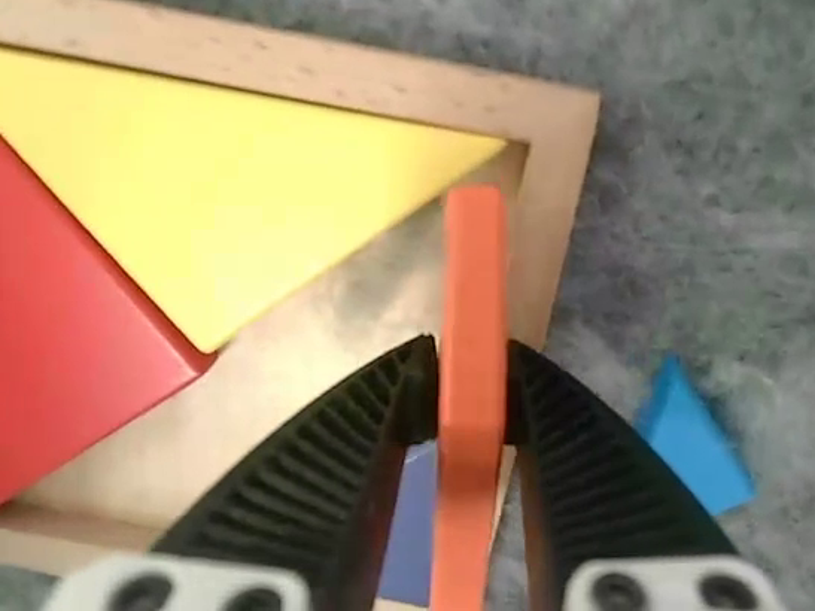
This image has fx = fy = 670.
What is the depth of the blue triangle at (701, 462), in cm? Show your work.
Physical size ≈ 2.9 cm
Edge pixels: (651, 383), (732, 509)
Size in the image = √((732 - 651)² + (509 - 383)²) = 150 px
Distance from the camera = focal length × physical size / size in the image = 670 × 2.9 / 150 = 13.0 cm
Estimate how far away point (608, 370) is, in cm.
13.7
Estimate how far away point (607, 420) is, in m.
0.10
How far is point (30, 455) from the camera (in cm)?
13.9
